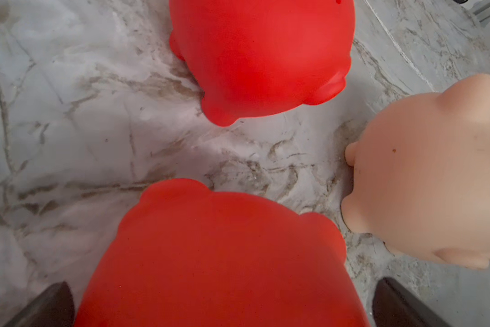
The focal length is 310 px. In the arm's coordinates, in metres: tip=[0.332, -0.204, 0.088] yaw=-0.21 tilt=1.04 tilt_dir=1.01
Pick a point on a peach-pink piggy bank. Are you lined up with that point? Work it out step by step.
Peach-pink piggy bank: at (440, 161)
Going straight down, the gripper lands at: (225, 296)
Gap right in the image ≈ 0.148 m
Gap up in the image ≈ 0.066 m
Image right, in the arm's axes = (cos(yaw), sin(yaw)) = (cos(-0.21), sin(-0.21)) = (0.978, -0.208)
Image up, in the arm's axes = (-sin(yaw), cos(yaw)) = (0.208, 0.978)
Move = gap right * image right + gap up * image up = 0.148 * (0.978, -0.208) + 0.066 * (0.208, 0.978) = (0.158, 0.034) m
New position = tip + move = (0.332, -0.204) + (0.158, 0.034) = (0.490, -0.170) m
Length of the move = sqrt(0.158^2 + 0.034^2) = 0.162 m
Lined up (within 0.02 m)? 0.162 >= 0.02, so no
